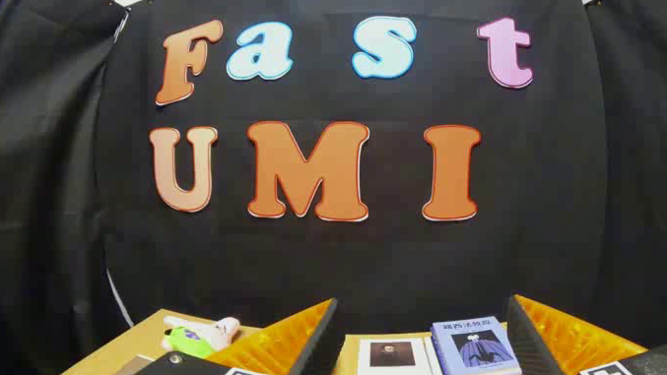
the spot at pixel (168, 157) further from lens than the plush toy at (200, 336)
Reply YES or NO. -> YES
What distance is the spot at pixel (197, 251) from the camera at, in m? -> Approx. 0.978 m
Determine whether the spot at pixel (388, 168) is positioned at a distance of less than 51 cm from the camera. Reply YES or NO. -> NO
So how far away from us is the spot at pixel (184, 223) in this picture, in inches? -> Approx. 38.5 in
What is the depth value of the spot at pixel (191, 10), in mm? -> Approx. 972 mm
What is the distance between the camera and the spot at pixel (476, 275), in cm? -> Approx. 85.7 cm
